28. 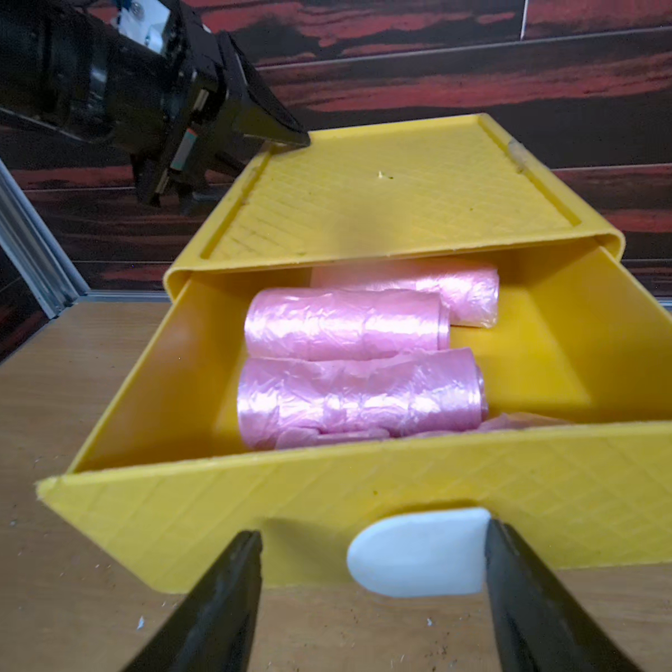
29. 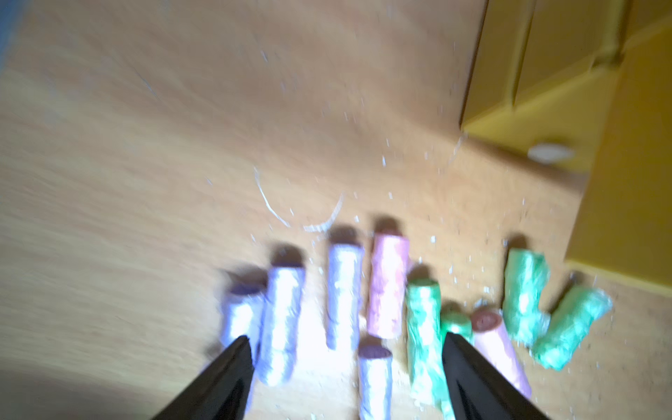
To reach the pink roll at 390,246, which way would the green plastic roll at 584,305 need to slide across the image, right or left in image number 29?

left

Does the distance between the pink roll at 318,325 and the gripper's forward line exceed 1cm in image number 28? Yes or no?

yes

